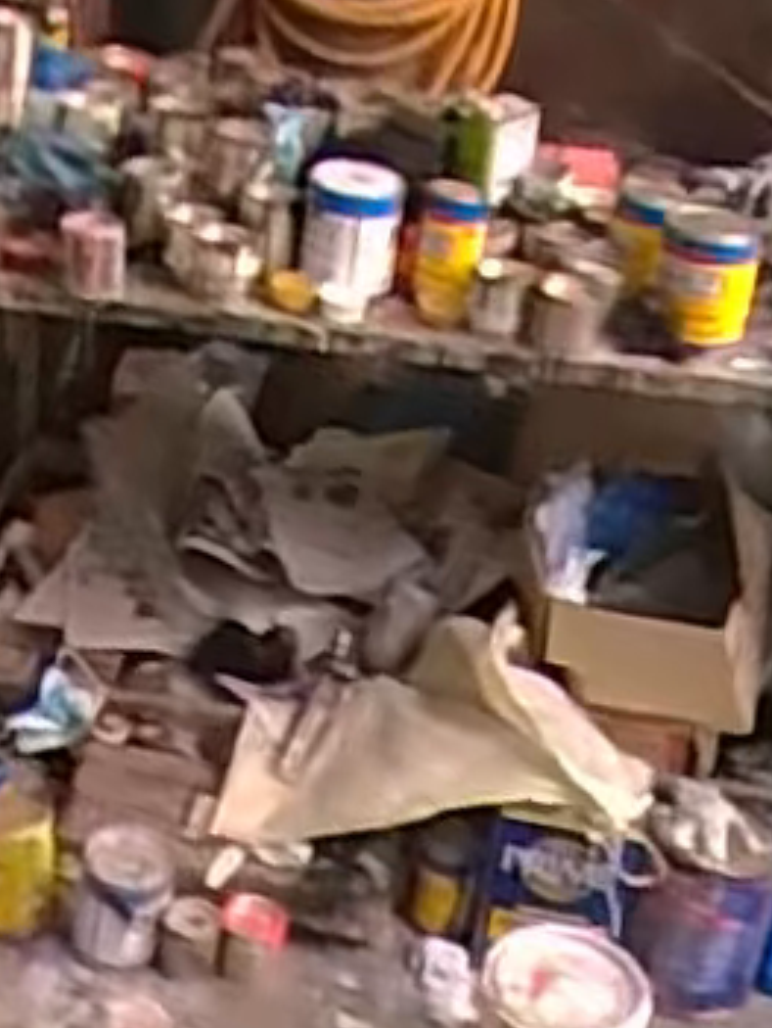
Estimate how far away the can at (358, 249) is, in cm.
186.4
